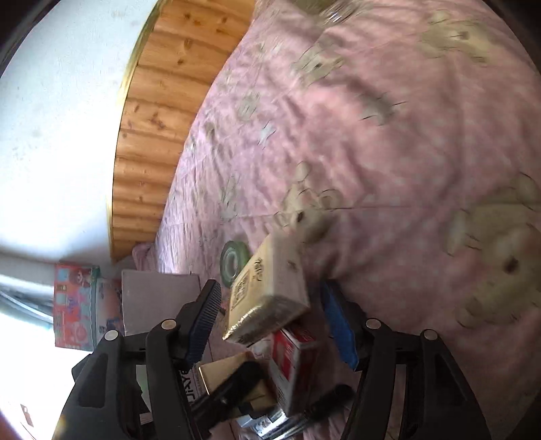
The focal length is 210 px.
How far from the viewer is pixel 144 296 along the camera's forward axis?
0.238 metres

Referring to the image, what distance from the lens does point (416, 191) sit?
3.10 inches

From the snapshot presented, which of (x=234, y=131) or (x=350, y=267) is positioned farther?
(x=234, y=131)

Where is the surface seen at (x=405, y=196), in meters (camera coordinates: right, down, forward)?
(0.064, -0.016, 0.084)

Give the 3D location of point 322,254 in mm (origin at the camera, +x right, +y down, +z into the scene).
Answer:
(31, 15, 123)

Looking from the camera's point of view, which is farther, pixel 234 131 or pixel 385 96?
pixel 234 131

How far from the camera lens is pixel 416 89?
0.239ft

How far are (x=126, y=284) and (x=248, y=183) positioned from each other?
0.215m

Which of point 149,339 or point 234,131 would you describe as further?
point 234,131

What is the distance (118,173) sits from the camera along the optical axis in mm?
502

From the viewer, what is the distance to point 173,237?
19.50 inches

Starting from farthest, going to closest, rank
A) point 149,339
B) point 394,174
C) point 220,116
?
point 220,116, point 394,174, point 149,339

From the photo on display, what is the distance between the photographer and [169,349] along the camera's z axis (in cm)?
6.2

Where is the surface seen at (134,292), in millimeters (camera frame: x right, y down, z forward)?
(-185, 85, 231)

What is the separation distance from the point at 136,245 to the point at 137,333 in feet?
2.475

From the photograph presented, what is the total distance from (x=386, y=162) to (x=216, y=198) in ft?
0.727

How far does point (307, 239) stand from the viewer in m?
0.133

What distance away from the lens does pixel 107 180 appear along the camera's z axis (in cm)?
50.4

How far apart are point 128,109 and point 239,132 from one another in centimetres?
38.0

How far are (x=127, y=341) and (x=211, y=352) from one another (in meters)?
0.223

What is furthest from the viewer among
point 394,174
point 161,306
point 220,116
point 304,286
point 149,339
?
point 220,116

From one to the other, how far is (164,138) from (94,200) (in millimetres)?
377

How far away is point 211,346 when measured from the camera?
0.248 meters
